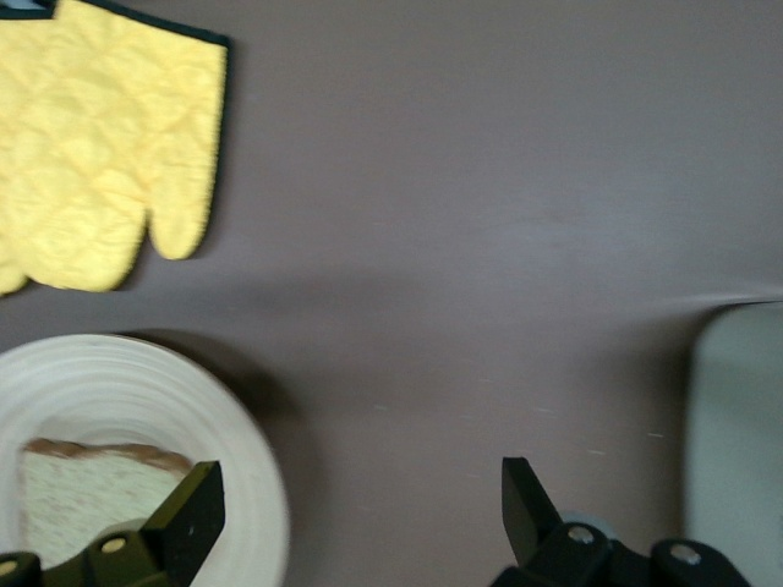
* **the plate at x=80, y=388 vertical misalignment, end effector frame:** 0.039 m down
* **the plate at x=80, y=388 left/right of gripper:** Left
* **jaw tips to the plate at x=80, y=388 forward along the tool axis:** 0.209 m
